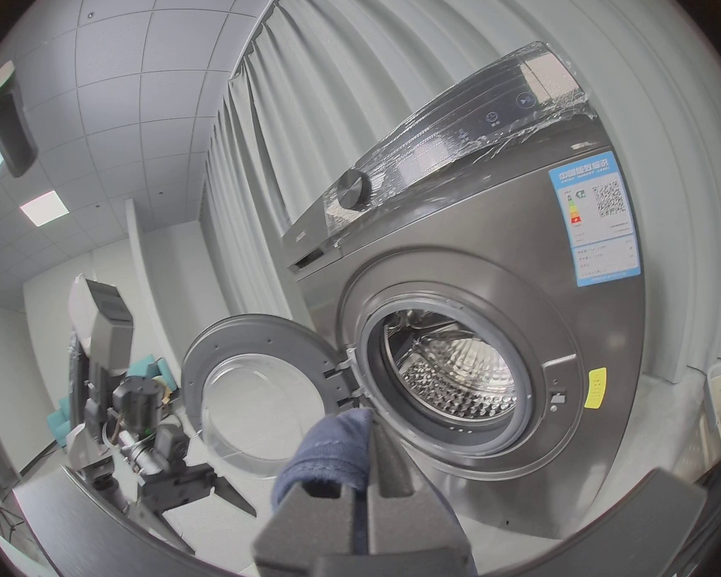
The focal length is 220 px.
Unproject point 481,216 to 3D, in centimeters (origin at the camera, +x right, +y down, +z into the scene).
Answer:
(12.8, -7.7, 20.7)

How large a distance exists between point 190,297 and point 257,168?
338.2cm

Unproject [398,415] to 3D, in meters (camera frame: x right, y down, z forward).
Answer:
(0.086, 0.281, 0.432)

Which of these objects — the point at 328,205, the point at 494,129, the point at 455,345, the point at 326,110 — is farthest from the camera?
the point at 326,110

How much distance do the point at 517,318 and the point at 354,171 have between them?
0.290 metres

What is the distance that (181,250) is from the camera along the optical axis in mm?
3473

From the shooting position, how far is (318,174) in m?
1.091

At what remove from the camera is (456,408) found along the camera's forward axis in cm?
46.1

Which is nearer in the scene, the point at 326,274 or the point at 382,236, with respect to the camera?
the point at 382,236

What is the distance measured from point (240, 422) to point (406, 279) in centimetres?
51.0

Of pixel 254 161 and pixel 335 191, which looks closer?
pixel 335 191

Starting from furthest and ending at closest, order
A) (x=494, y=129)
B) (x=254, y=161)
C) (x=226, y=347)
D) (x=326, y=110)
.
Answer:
1. (x=254, y=161)
2. (x=326, y=110)
3. (x=226, y=347)
4. (x=494, y=129)

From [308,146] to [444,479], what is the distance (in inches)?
59.00

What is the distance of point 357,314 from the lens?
0.425 m

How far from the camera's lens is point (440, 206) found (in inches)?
9.20

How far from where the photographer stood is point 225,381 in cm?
41.9

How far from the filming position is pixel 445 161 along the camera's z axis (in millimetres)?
204

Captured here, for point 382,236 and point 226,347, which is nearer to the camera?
point 382,236

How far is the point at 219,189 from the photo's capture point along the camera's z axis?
1907 millimetres

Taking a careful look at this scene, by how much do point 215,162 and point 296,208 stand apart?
5.031ft

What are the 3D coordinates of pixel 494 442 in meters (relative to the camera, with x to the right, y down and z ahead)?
(0.220, 0.246, 0.266)

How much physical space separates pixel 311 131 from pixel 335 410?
1.309 metres

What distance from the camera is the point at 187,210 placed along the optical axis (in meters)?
3.332
